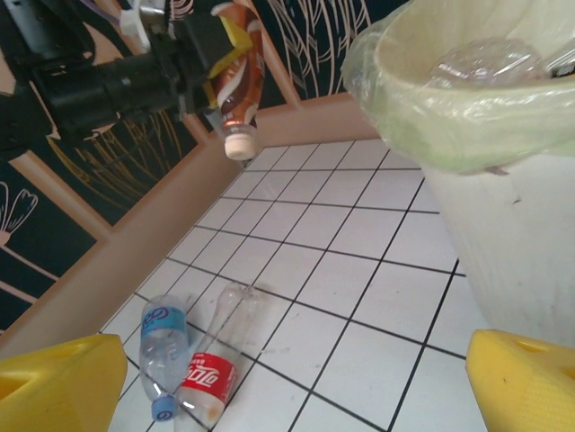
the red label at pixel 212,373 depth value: 43 centimetres
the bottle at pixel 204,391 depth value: 42 centimetres
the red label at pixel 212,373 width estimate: 6 centimetres
